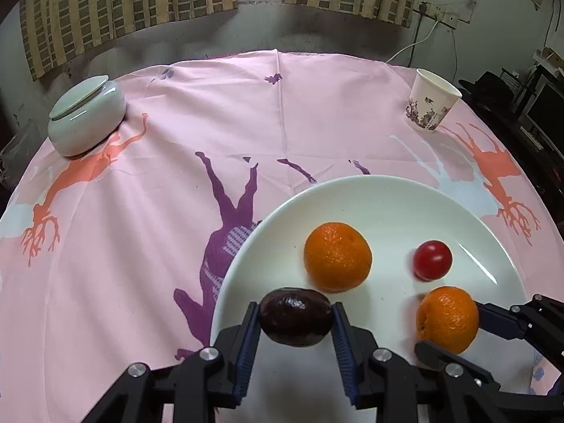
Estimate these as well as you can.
How far should the jaws open to grab the dark wrinkled fruit at pixel (x=295, y=317)? Answer in meters. Format: JSON
=> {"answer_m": 0.033}
Determine the physical width of the small orange at pixel (x=337, y=256). Answer in meters. Format: JSON
=> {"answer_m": 0.041}
Figure out whether the paper cup at pixel (x=433, y=97) or the dark wrinkled fruit at pixel (x=295, y=317) is nearer the camera. Format: JSON
=> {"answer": "dark wrinkled fruit"}
What is the true 3D distance from the cherry-red fruit at pixel (x=433, y=257) to the dark wrinkled fruit at pixel (x=295, y=317)? Answer in meters. Format: JSON
=> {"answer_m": 0.117}
